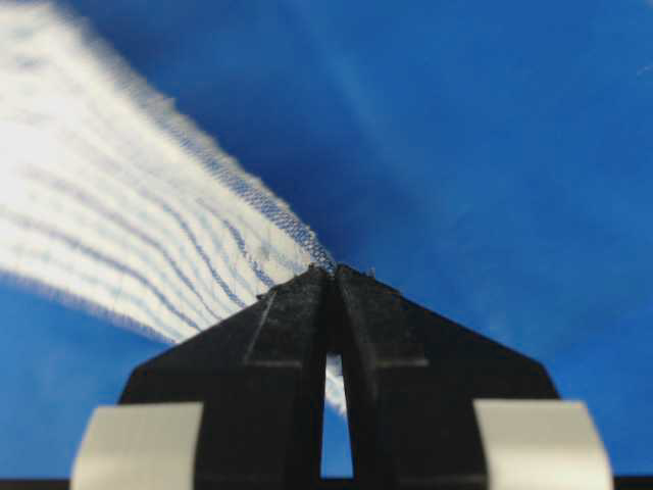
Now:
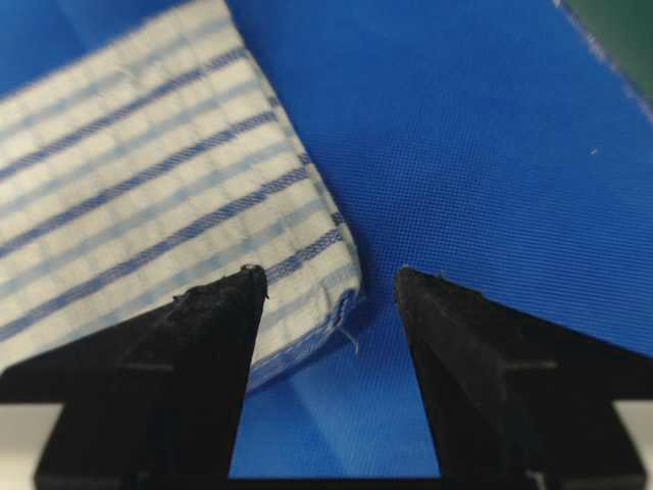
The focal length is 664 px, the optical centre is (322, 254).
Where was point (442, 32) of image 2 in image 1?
out of view
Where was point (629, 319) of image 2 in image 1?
out of view
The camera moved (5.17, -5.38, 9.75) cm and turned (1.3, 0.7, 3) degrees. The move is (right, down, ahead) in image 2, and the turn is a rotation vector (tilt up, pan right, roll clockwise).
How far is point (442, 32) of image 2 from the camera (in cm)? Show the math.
Same point in image 1: out of view, so can't triangulate
Depth by eye: about 26.8 cm
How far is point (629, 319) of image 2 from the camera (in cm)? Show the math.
Same point in image 1: out of view, so can't triangulate
Depth by eye: about 23.4 cm
